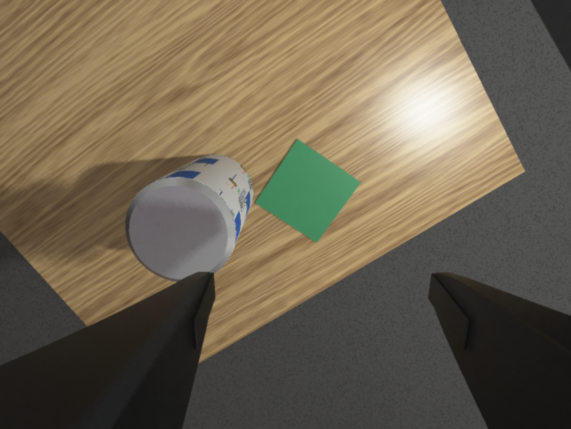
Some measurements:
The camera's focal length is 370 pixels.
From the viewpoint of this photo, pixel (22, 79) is 31 cm away.
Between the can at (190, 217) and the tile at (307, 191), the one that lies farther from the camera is the tile.
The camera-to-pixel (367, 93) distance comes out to 31 cm.
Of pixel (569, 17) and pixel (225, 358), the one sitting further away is pixel (569, 17).
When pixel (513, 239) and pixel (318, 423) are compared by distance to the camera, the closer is pixel (513, 239).
